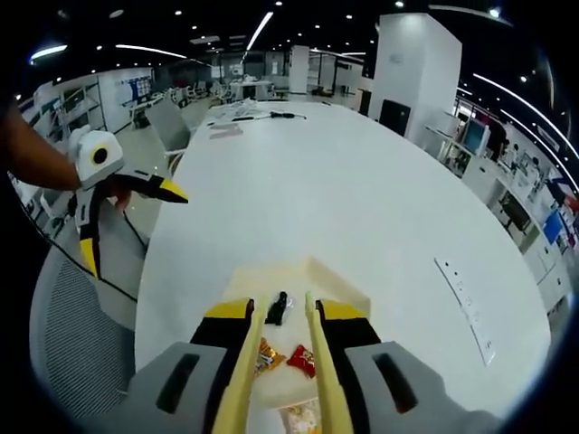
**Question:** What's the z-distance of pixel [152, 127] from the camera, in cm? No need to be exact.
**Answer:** 94

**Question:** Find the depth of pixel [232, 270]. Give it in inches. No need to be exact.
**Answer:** 12

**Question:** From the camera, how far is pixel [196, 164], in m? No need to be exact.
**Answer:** 0.55

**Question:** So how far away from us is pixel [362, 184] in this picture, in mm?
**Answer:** 503

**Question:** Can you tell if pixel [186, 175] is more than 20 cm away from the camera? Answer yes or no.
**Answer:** yes

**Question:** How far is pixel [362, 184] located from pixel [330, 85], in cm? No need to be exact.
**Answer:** 625

